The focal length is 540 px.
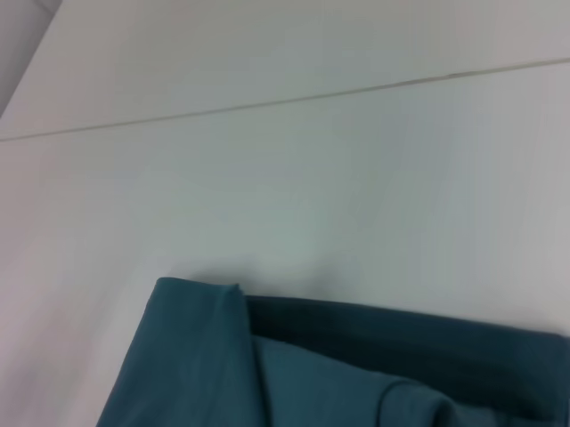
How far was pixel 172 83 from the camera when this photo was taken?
50.9 cm

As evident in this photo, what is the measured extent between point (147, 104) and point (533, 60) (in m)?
0.342

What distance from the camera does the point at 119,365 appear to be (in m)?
0.376

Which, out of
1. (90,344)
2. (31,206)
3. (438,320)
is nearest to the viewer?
(438,320)

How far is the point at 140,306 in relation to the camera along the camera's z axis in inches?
15.45

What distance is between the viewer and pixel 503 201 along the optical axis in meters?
0.283

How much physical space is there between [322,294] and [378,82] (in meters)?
0.153

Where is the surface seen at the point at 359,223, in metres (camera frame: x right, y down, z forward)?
(0.042, 0.005, 0.324)

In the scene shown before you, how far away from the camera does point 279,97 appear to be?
0.417 metres

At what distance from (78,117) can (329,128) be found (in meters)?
0.326

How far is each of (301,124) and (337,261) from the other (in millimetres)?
118

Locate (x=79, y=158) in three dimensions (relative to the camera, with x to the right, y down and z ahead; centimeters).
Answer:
(-20.8, -5.6, 53.8)

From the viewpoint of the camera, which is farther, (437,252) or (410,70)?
(410,70)

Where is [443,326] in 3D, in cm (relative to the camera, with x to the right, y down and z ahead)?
(7.5, 5.4, 26.3)

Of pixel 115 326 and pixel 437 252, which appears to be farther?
pixel 115 326

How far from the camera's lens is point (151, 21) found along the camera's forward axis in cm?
58.8

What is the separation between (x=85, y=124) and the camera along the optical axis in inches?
22.15

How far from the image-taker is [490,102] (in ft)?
1.032

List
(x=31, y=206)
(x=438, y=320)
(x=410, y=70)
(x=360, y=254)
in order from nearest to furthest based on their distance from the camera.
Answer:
(x=438, y=320), (x=360, y=254), (x=410, y=70), (x=31, y=206)

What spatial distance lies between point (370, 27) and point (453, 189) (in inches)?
6.33

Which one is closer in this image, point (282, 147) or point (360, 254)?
point (360, 254)

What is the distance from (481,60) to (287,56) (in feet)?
0.527

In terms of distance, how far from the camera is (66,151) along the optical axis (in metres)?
0.558
